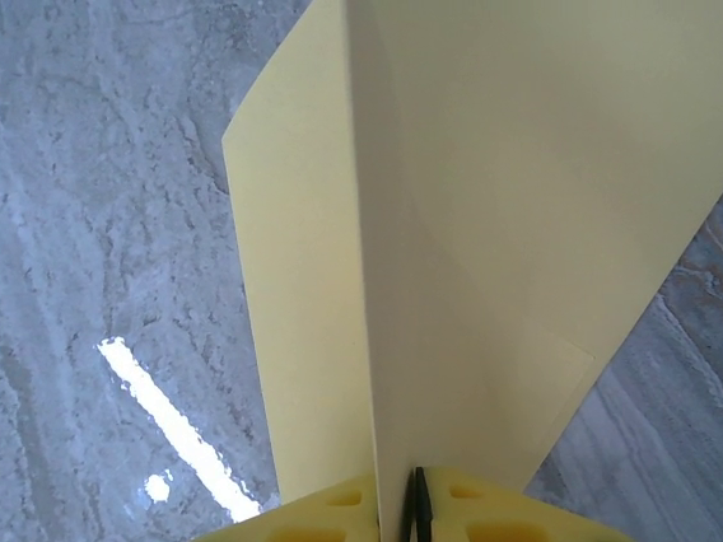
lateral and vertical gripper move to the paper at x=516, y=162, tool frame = right: 2 centimetres, then up: 6 centimetres
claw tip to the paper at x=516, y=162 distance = 7 centimetres
